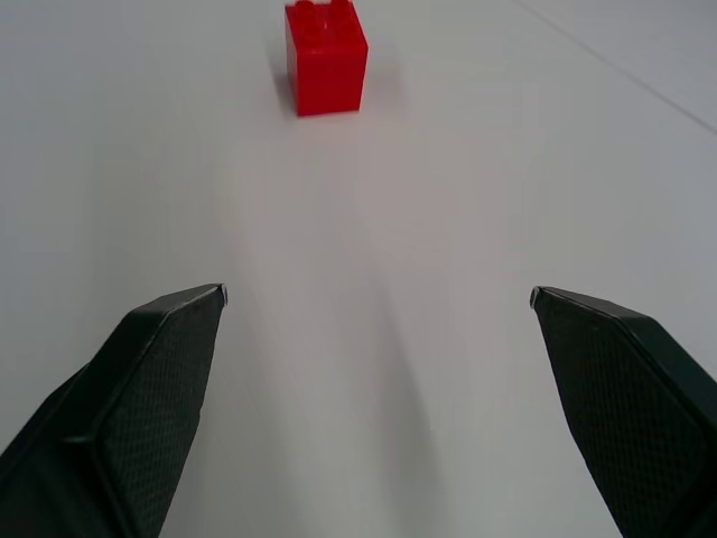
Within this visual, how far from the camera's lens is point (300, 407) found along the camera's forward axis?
0.150 meters

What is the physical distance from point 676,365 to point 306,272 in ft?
0.430

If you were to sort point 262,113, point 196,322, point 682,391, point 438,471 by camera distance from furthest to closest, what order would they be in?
point 262,113 → point 438,471 → point 196,322 → point 682,391

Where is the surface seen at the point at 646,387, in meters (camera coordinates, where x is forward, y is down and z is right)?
(0.063, 0.017, 0.042)

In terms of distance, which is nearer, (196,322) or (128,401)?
(128,401)

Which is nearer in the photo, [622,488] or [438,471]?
[622,488]

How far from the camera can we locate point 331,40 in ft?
0.625

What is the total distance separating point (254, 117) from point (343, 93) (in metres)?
0.046

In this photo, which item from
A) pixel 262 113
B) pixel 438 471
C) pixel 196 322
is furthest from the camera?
pixel 262 113

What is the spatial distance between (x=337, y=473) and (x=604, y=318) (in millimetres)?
100

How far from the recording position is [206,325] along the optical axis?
0.294ft

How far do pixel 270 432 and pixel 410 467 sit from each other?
0.154ft

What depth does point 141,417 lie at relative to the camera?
2.43 inches

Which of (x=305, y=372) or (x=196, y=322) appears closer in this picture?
(x=196, y=322)

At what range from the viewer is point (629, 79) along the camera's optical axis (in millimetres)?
267

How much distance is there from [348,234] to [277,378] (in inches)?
2.63

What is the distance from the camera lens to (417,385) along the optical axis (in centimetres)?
15.6

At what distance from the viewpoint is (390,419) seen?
15.1cm

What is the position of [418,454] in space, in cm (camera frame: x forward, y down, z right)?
(14.5, 6.1, 2.1)

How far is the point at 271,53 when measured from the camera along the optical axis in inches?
9.30

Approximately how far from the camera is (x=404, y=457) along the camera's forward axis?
0.474 ft

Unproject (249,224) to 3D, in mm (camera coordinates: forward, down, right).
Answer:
(186, -18, -44)
